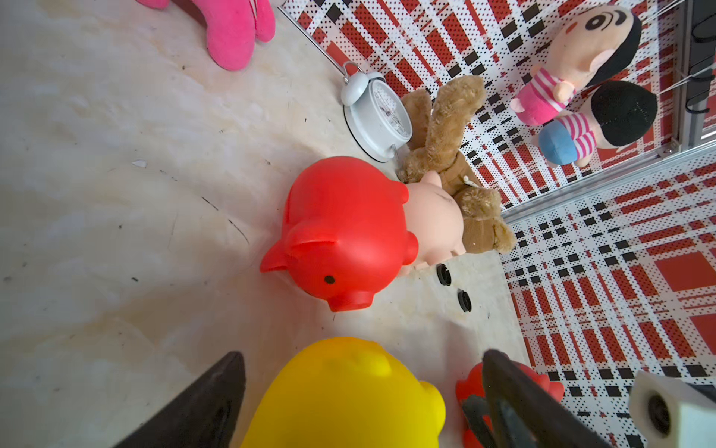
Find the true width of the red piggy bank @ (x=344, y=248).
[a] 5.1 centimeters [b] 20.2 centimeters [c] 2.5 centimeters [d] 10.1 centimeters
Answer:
d
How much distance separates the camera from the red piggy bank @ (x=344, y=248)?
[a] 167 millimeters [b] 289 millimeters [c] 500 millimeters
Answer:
a
